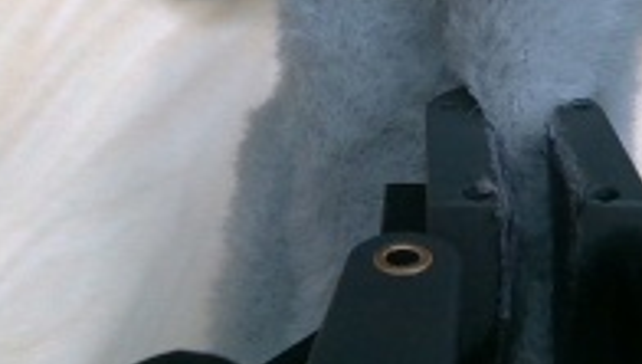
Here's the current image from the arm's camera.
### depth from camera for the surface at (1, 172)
8.4 in

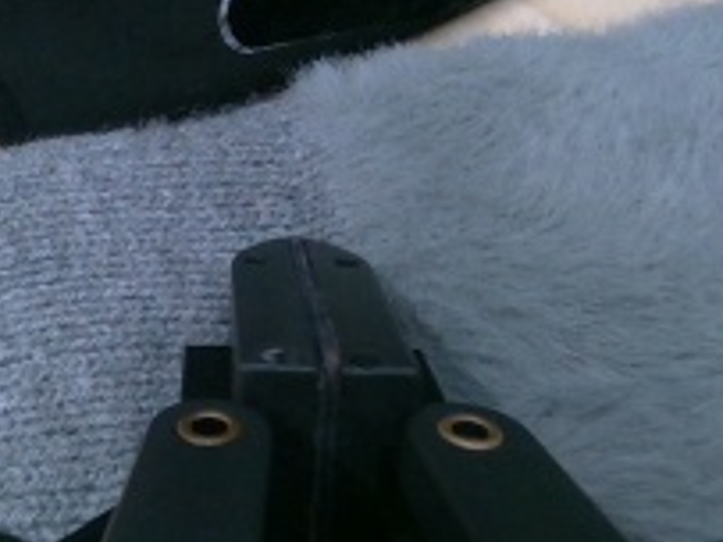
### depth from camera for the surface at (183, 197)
4.7 in

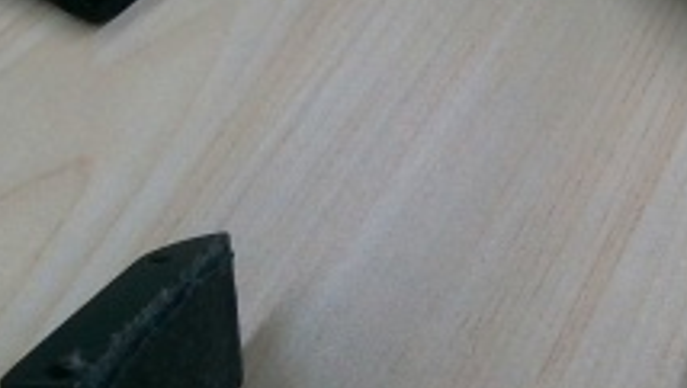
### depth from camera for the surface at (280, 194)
4.8 in

